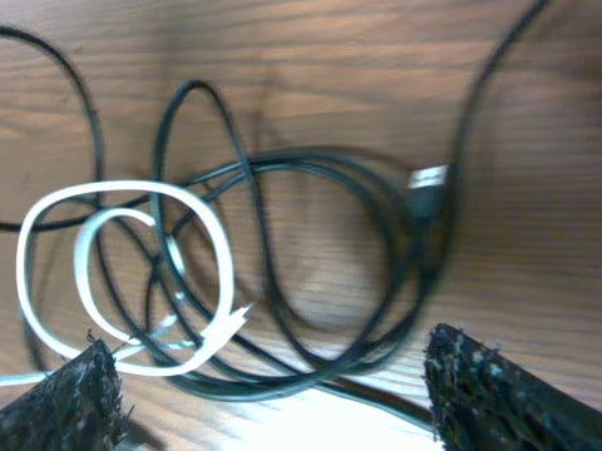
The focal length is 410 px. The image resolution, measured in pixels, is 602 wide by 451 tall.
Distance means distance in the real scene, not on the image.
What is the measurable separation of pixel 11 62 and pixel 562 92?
0.39m

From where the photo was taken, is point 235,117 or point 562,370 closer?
point 562,370

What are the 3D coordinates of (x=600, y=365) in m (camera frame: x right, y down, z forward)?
(0.110, 0.052, 0.162)

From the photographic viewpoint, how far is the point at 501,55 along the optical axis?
0.19 m

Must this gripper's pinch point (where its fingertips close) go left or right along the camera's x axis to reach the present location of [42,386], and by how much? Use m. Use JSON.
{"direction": "left", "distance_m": 0.038}

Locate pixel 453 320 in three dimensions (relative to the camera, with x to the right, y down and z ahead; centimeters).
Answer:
(6.4, 4.0, 18.0)

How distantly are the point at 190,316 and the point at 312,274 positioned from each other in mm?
74

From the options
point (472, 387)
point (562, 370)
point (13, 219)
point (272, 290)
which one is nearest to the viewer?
point (472, 387)

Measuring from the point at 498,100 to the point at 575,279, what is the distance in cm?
8.2

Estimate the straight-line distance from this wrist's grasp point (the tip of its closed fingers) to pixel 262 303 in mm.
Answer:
114

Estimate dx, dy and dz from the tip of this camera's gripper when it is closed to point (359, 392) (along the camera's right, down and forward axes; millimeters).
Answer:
(36, 41, 92)

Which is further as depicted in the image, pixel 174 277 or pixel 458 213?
pixel 174 277

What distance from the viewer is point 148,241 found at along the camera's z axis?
0.782 ft

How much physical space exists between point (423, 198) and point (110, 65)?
0.764 feet

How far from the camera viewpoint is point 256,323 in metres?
0.21

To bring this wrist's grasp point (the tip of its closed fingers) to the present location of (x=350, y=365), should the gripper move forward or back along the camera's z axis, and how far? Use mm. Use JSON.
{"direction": "forward", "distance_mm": 94}

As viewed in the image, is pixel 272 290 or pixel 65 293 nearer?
pixel 272 290

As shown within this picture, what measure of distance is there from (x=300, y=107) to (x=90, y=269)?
0.17 meters

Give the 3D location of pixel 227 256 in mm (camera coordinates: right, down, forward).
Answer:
(-40, 16, 216)

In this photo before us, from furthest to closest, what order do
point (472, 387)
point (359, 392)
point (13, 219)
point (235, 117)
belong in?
point (13, 219) > point (235, 117) > point (359, 392) > point (472, 387)

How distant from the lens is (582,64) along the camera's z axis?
0.601 ft

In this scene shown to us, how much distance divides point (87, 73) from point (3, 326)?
0.631ft

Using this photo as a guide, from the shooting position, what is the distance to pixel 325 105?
218 millimetres

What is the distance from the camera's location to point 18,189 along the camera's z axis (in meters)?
0.28

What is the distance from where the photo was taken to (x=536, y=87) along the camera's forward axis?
7.38 inches

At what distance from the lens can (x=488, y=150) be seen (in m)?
0.19

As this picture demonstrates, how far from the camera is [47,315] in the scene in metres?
0.25
